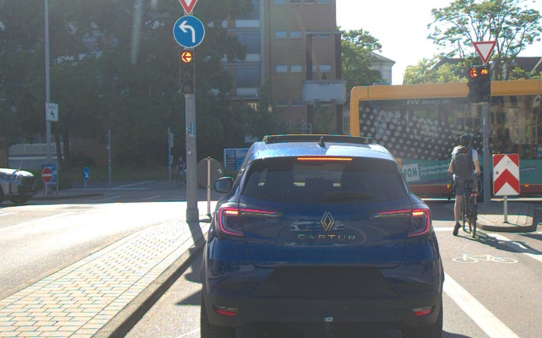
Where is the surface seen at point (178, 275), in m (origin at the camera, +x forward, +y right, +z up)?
(8.37, -1.05, -1.16)

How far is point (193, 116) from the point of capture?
180ft

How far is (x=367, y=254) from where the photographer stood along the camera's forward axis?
4.84 metres

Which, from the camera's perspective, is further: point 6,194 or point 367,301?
point 6,194

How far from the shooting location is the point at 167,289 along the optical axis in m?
7.71

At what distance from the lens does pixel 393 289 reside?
15.8ft

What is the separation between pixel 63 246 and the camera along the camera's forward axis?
464 inches

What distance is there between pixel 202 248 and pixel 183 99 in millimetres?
43005

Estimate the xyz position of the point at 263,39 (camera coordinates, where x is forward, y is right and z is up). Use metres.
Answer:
(79.22, -0.85, 13.70)

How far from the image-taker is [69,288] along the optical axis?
7.34m

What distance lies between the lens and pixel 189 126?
198ft

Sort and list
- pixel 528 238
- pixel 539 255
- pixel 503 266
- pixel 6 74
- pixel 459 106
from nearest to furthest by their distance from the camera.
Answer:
pixel 503 266 < pixel 539 255 < pixel 528 238 < pixel 459 106 < pixel 6 74

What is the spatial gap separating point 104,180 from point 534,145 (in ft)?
124

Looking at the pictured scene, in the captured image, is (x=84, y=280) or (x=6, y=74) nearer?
(x=84, y=280)

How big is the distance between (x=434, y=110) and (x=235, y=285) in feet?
57.4

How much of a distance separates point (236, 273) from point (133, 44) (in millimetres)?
46887

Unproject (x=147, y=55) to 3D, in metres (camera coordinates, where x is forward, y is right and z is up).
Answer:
(50.63, -8.62, 7.62)

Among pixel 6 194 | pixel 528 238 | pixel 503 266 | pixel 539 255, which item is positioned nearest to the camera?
pixel 503 266

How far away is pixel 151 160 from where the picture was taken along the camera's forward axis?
57440mm

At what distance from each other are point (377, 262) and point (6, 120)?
46.9 meters

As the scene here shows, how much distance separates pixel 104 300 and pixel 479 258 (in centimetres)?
535

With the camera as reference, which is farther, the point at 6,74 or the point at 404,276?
the point at 6,74

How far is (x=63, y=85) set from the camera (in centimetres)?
4888
